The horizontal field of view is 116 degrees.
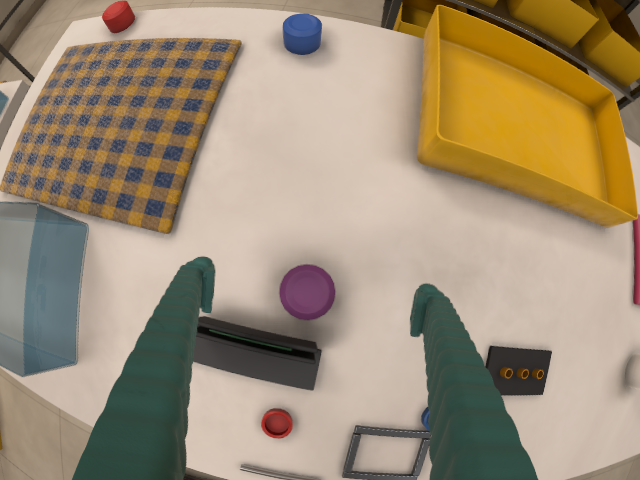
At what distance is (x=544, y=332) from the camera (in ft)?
1.426

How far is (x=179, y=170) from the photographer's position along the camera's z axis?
439 millimetres

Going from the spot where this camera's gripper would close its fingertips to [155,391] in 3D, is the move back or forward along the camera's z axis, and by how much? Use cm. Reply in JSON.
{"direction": "back", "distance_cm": 22.3}

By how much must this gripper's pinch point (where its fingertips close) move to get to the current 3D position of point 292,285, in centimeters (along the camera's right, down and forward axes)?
(-2.8, 0.2, 8.1)

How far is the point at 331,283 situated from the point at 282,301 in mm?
64

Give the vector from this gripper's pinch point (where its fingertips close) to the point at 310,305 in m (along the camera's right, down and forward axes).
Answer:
(-0.006, 0.026, 0.078)

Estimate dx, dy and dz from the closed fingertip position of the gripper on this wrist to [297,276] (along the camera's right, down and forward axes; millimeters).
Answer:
(-22, -9, 82)

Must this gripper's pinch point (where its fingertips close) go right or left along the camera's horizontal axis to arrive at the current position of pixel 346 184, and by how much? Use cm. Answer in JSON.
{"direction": "right", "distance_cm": 4.5}

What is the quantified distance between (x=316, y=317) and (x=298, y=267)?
6.5cm

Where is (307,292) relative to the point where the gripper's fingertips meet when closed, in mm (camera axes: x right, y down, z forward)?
(-9, 11, 81)

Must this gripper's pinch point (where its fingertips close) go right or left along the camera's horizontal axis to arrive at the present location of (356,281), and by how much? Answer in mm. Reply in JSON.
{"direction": "right", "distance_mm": 57}

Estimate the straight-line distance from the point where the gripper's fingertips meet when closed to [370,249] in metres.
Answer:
0.171

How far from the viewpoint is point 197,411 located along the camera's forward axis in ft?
1.279

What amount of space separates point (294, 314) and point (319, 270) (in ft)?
0.204

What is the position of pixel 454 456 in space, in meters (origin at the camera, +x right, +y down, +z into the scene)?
(0.038, 0.060, 0.068)

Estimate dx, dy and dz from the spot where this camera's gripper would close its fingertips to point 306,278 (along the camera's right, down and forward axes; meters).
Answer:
(-0.011, -0.006, 0.084)

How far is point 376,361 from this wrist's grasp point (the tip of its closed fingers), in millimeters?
188

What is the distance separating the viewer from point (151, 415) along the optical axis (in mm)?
65

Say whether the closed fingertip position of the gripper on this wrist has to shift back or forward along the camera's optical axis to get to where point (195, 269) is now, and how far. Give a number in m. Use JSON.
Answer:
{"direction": "back", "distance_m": 0.039}

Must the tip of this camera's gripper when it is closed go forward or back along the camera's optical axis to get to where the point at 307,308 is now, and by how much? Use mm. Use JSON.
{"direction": "forward", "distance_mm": 77}
